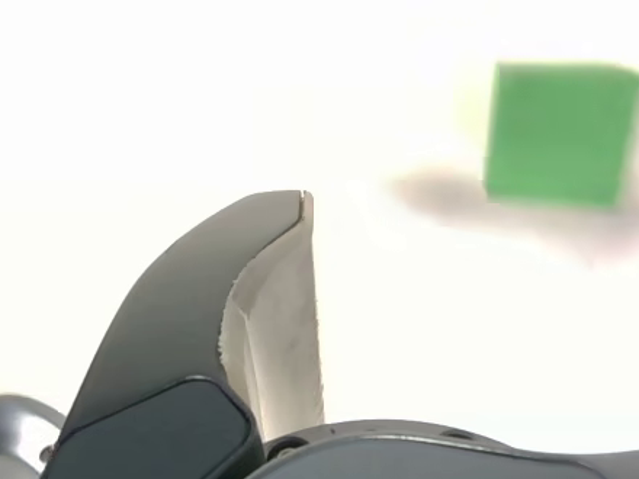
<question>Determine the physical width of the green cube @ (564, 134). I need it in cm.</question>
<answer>Roughly 5.2 centimeters.</answer>
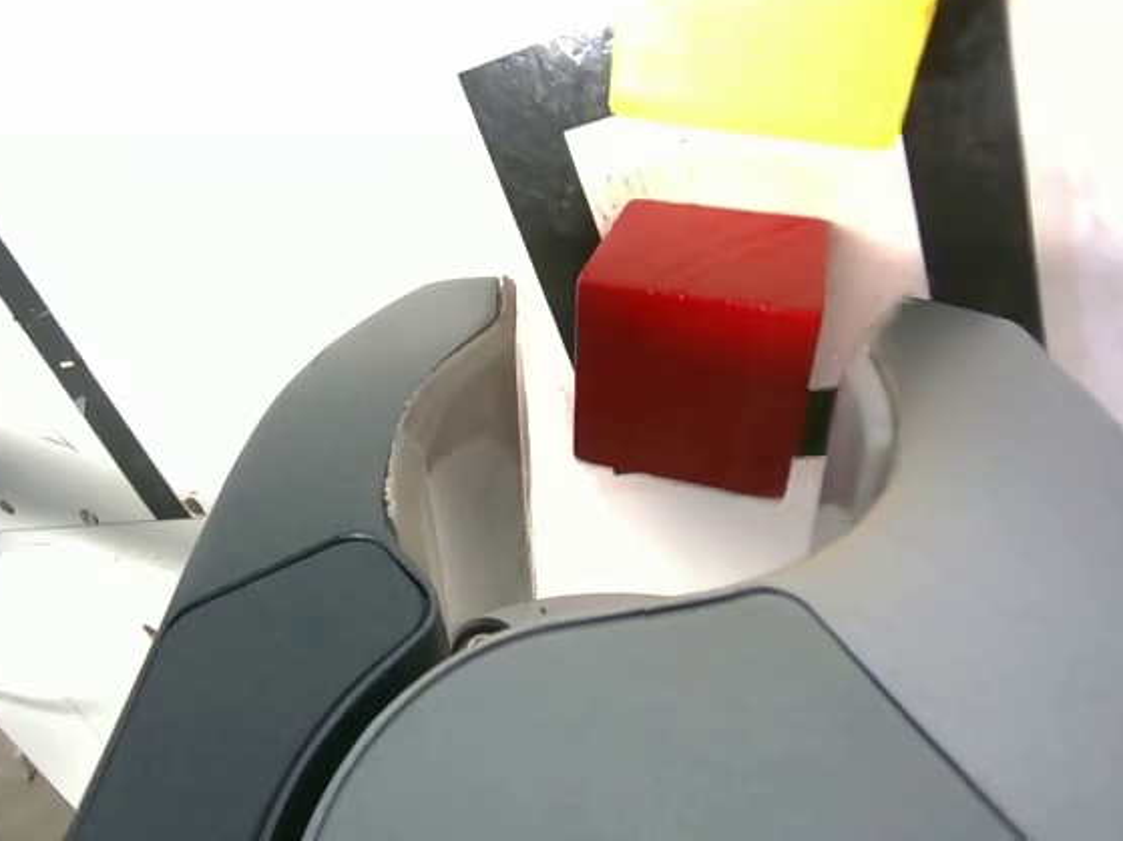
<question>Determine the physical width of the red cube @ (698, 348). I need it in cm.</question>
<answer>Roughly 3.9 centimeters.</answer>
